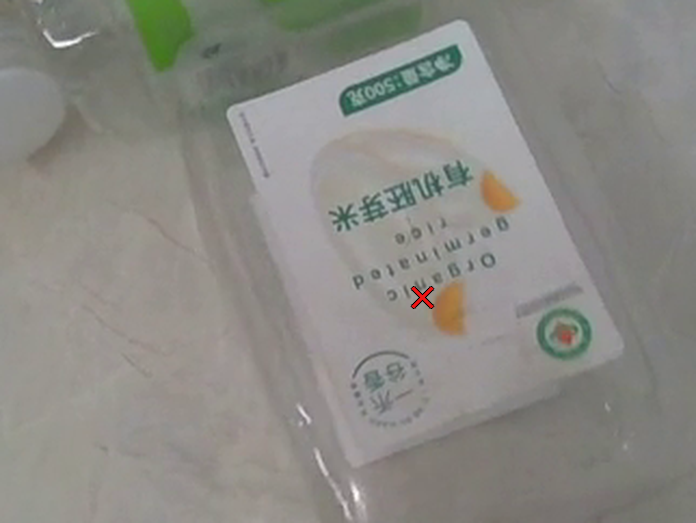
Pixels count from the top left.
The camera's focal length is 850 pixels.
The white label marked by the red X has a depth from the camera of 7 in.
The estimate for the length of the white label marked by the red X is 3 in.
